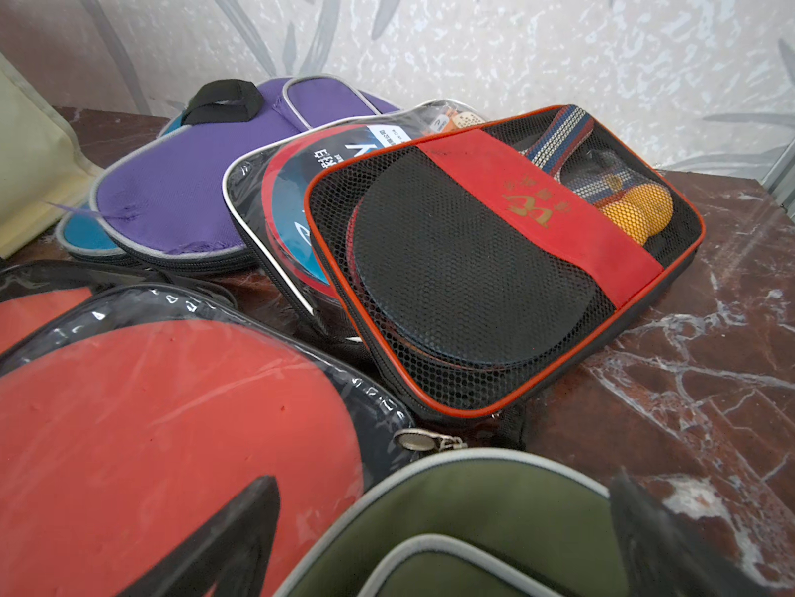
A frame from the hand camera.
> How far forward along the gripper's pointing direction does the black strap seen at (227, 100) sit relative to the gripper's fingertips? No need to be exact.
0.26 metres along the approach axis.
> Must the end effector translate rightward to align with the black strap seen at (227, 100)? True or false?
false
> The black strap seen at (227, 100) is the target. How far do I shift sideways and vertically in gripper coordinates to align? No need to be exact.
It's 0.18 metres left and 0.10 metres up in the gripper's frame.
